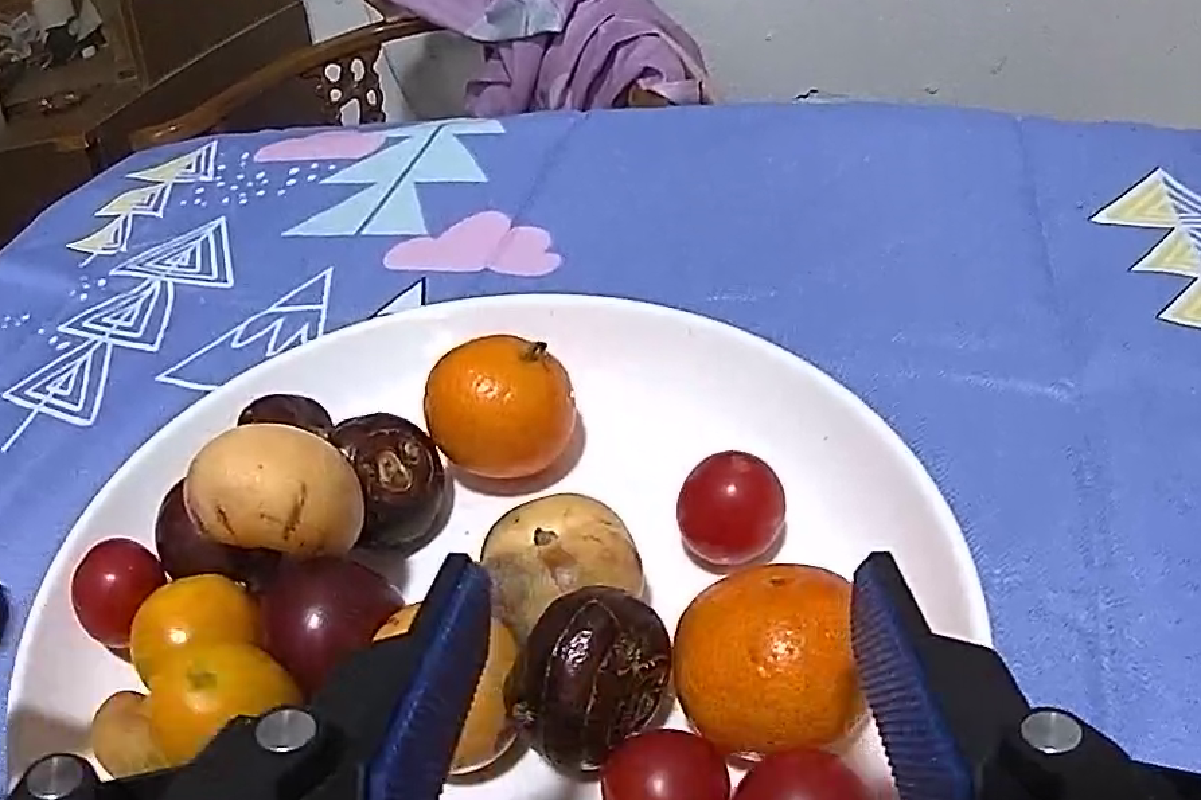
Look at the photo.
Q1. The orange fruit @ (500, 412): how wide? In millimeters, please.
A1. About 45 mm.

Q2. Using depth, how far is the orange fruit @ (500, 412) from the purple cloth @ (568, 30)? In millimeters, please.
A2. About 790 mm.

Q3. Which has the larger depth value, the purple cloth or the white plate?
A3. The purple cloth.

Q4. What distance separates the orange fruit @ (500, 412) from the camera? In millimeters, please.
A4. About 233 mm.

